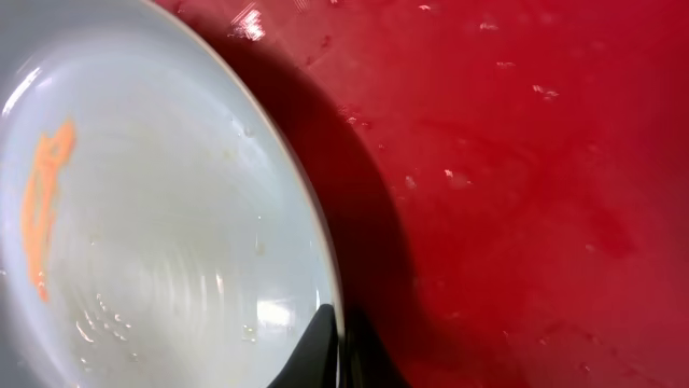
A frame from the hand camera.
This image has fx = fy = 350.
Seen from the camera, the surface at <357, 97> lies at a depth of 9.1 centimetres.
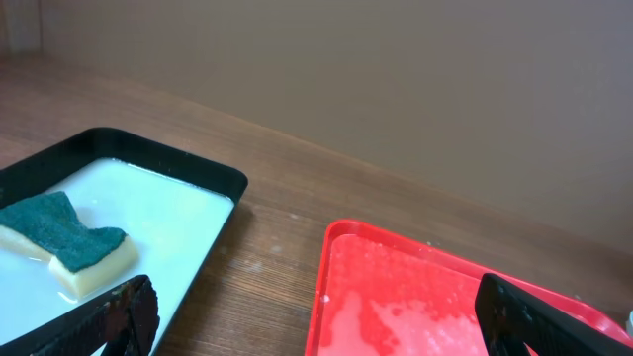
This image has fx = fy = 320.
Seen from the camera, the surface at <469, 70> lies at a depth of 51.7 centimetres.
